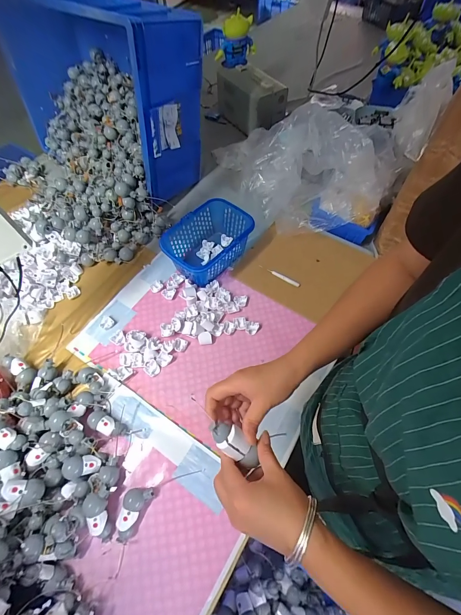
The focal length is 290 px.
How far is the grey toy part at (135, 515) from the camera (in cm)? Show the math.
Edge pixels: (200, 470), (114, 578)
Real size ≈ 24.7 cm
Apparent size = √((200 − 114)² + (578 − 470)²) = 138 px
Depth = focal length × real size / apparent size = 290 × 24.7 / 138 = 51.9 cm
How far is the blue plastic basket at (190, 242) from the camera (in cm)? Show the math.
Edge pixels: (176, 268), (244, 211)
Real size ≈ 23.5 cm
Apparent size = √((244 − 176)² + (268 − 211)²) = 89 px
Depth = focal length × real size / apparent size = 290 × 23.5 / 89 = 76.6 cm
